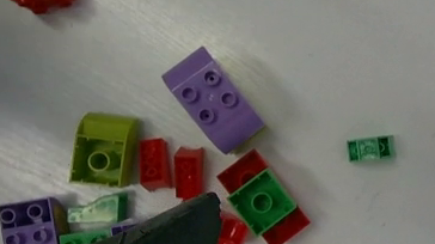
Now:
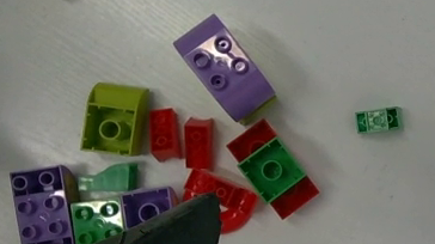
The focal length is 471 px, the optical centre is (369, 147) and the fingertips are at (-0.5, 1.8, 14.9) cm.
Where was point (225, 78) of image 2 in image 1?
[214, 112]
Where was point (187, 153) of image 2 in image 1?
[177, 183]
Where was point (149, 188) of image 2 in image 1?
[139, 218]
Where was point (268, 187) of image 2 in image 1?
[258, 218]
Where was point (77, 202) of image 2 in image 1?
[66, 234]
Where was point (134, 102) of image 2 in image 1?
[123, 133]
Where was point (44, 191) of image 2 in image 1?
[33, 224]
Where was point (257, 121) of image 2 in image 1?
[248, 151]
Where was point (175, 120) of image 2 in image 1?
[165, 149]
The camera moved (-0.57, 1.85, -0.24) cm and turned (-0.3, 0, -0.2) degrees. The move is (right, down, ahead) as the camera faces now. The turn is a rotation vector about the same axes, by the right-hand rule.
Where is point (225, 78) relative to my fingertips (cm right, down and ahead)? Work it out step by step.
In image 1: (214, 112)
Lens distortion: small
Corrected for the turn = (214, 112) rotated by (0.3, 0, 0.2) degrees = (214, 109)
Disparity in y = 109 − 78 = 31 px
Pixels from centre = 109 − 147 = -38 px
Depth = (focal length × move down − pixels from centre × move ahead) ÷ disparity = (471 × 1.85 − (-38) × (-0.24)) ÷ 31 = (871.35 − 9.12) ÷ 31 = 862.23 ÷ 31 = 27.8 cm
Right of the camera = (x − centre x) × depth ÷ focal length = (225 − 369) × 27.8 ÷ 471 = -8.5 cm
Down from the camera = (y − centre y) × depth ÷ focal length = (78 − 147) × 27.8 ÷ 471 = -4.1 cm
Offset = (right, down, depth) − fingertips = (-8.5, -4.1, 27.8) − (-0.5, 1.8, 14.9) = (-8.0, -5.9, 12.9) cm
Is that point where the fingertips would close? no
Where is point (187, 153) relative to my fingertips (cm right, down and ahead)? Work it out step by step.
In image 1: (177, 183)
Lens distortion: small
Corrected for the turn = (177, 183) rotated by (0.3, 0, 0.2) degrees = (177, 180)
Disparity in y = 180 − 153 = 27 px
Pixels from centre = 180 − 147 = 33 px
Depth = (focal length × move down − pixels from centre × move ahead) ÷ disparity = (471 × 1.85 − 33 × (-0.24)) ÷ 27 = (871.35 − (-7.92)) ÷ 27 = 879.27 ÷ 27 = 32.6 cm
Right of the camera = (x − centre x) × depth ÷ focal length = (187 − 369) × 32.6 ÷ 471 = -12.6 cm
Down from the camera = (y − centre y) × depth ÷ focal length = (153 − 147) × 32.6 ÷ 471 = 0.4 cm
Offset = (right, down, depth) − fingertips = (-12.6, 0.4, 32.6) − (-0.5, 1.8, 14.9) = (-12.1, -1.4, 17.7) cm
Is that point where the fingertips would close? no
